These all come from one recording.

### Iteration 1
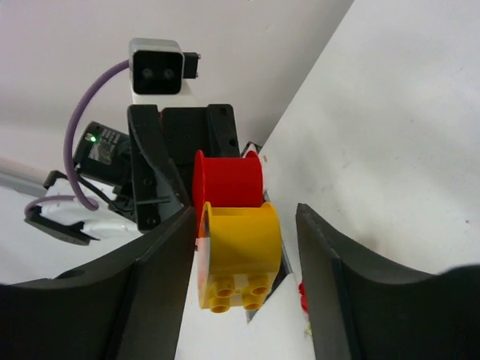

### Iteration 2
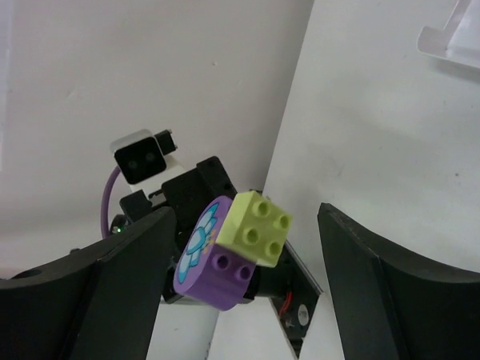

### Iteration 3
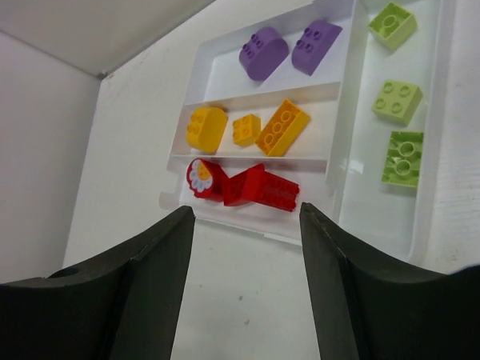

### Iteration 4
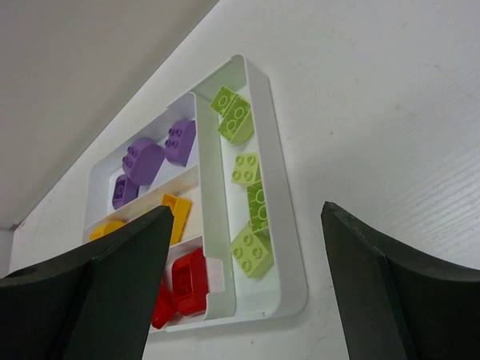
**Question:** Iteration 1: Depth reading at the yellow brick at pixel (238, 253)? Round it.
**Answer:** The depth is 5 in.

